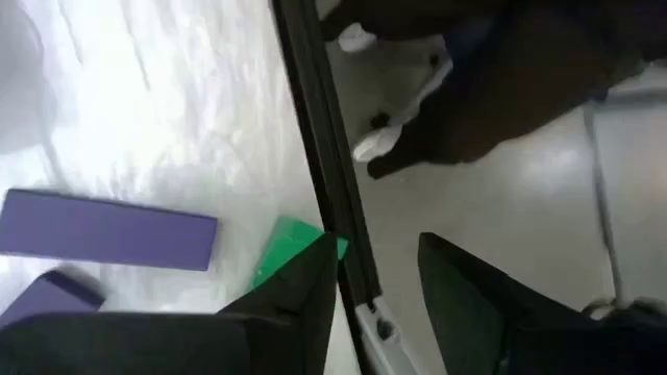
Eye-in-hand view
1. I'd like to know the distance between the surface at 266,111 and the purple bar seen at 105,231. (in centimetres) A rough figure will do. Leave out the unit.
9
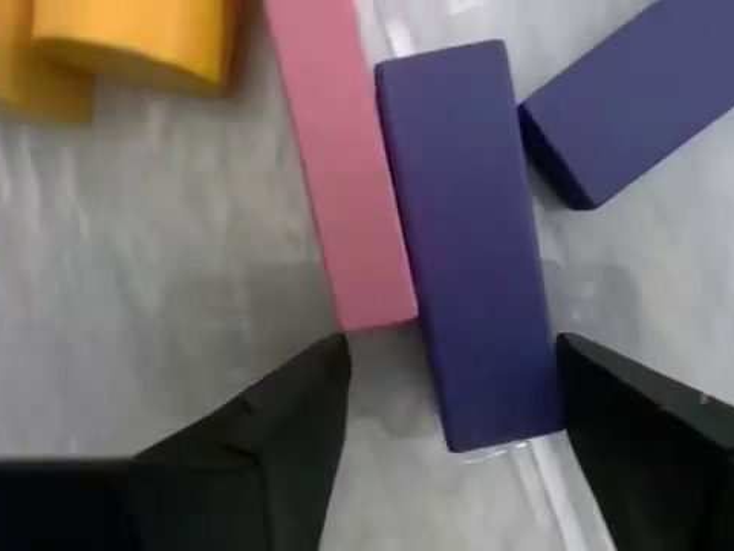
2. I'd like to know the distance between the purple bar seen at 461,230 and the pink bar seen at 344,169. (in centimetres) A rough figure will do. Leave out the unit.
2
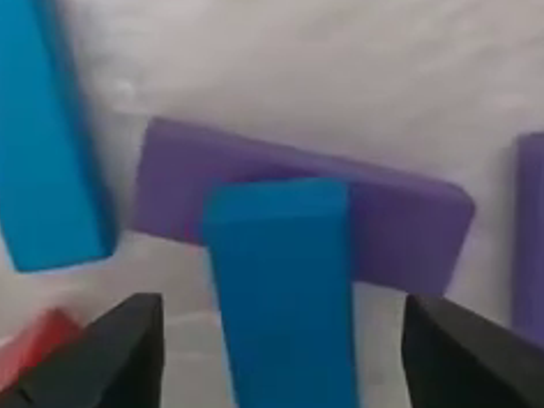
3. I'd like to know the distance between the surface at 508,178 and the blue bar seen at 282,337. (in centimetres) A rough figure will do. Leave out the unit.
7
